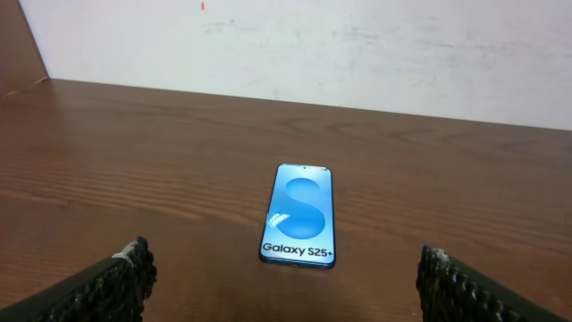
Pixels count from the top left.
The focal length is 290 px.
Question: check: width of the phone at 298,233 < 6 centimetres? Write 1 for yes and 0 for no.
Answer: 0

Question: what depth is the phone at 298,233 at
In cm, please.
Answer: roughly 30.3 centimetres

